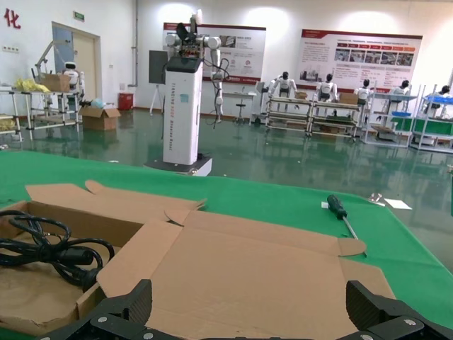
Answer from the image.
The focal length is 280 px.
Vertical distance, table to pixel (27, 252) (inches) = 1.5
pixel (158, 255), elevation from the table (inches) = 2.5
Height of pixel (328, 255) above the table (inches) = 2.4
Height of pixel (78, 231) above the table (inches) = 0.7
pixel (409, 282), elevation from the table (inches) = 0.0
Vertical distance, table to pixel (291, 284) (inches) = 2.4
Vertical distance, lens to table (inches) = 11.1
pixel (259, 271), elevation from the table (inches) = 2.4
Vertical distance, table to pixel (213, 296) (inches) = 2.4
